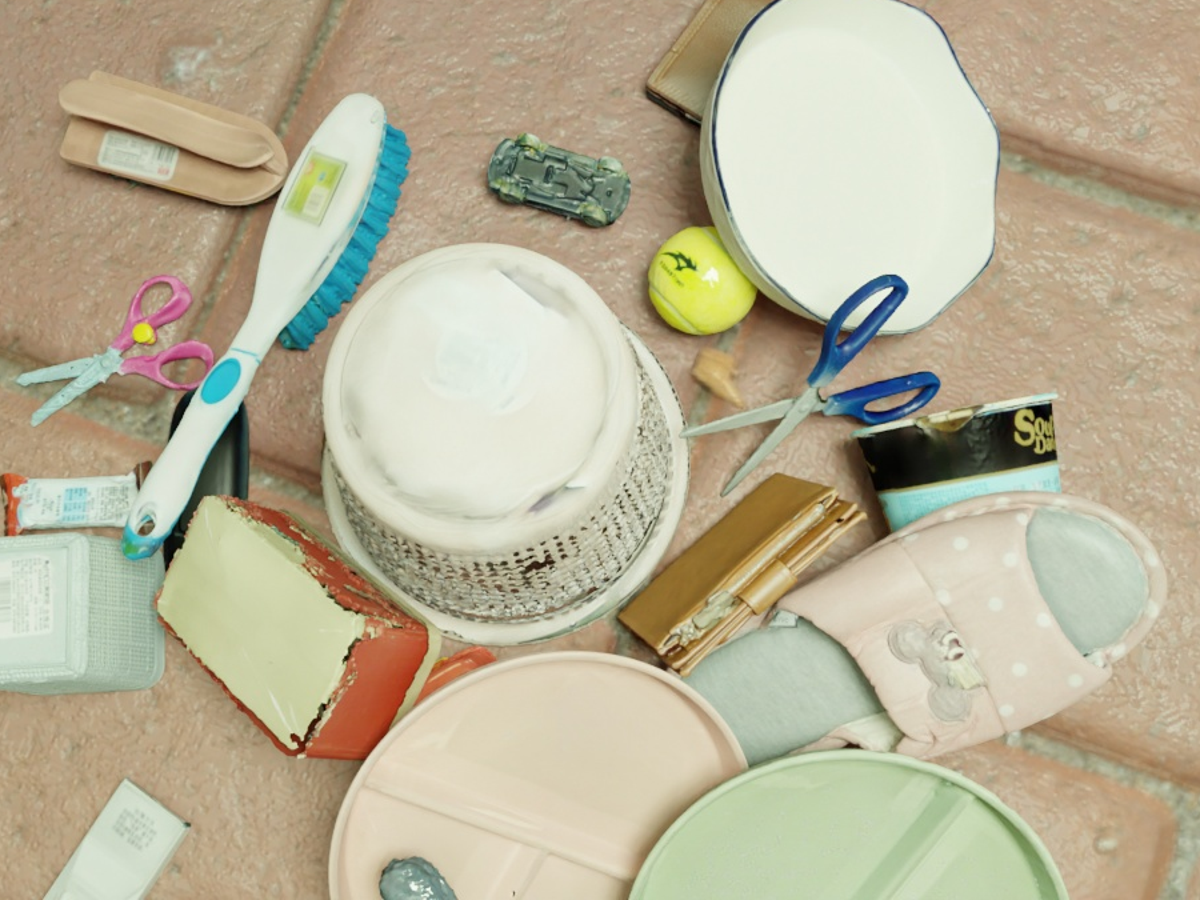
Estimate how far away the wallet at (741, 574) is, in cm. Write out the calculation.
Edge pixels: (651, 650), (833, 487)
True span parallel to the image plane ≈ 13.5 cm
Span in pixels = √((833 − 651)² + (650 − 487)²) = 244 px
Focal length ≈ 1220 px
Distance = focal length × true span / span in pixels = 1220 × 13.5 / 244 = 67.5 cm
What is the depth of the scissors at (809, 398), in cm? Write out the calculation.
Edge pixels: (683, 436), (908, 288)
True span parallel to the image plane ≈ 15.3 cm
Span in pixels = √((908 − 683)² + (436 − 288)²) = 269 px
Distance = focal length × true span / span in pixels = 1220 × 15.3 / 269 = 69.4 cm
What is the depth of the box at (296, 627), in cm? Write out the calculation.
Edge pixels: (189, 525), (408, 708)
True span parallel to the image plane ≈ 15.5 cm
Span in pixels = √((408 − 189)² + (708 − 525)²) = 285 px
Distance = focal length × true span / span in pixels = 1220 × 15.5 / 285 = 66.4 cm
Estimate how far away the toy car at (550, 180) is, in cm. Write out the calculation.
Edge pixels: (490, 160), (628, 200)
True span parallel to the image plane ≈ 9.1 cm
Span in pixels = √((628 − 490)² + (200 − 160)²) = 144 px
Distance = focal length × true span / span in pixels = 1220 × 9.1 / 144 = 77.1 cm
